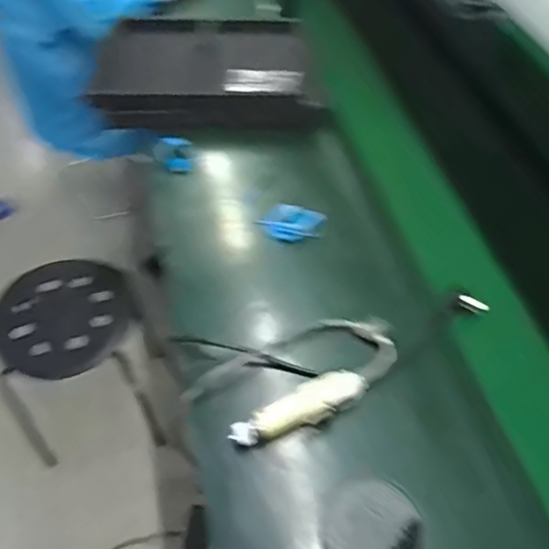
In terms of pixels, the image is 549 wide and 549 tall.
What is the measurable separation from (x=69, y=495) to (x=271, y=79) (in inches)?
44.07

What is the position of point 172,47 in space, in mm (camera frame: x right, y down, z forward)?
(-230, -509, 1236)

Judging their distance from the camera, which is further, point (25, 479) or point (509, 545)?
point (25, 479)

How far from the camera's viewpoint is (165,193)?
1.057 metres

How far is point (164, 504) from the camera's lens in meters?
1.300

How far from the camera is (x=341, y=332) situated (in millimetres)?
792

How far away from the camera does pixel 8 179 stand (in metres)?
2.092

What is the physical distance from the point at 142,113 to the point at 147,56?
0.238m

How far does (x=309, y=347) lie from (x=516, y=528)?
33.8 cm

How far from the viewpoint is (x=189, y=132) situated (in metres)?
1.100

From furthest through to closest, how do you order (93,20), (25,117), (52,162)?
(52,162), (25,117), (93,20)

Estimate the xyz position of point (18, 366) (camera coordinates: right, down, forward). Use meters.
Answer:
(-0.525, 0.188, 1.126)

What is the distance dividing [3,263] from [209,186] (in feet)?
3.624

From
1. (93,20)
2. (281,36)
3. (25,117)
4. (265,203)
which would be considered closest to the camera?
(265,203)

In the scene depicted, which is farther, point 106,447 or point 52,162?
point 52,162

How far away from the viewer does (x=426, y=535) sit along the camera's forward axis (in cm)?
69.5

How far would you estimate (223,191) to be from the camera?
1.017 meters

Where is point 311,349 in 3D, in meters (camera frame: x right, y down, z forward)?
(0.053, 0.107, 0.786)

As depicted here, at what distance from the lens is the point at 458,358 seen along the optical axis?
0.776m

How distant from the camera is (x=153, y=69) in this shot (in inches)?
49.90

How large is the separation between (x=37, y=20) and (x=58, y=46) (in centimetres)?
8.0

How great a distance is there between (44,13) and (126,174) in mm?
785

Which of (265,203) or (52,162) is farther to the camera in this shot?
(52,162)
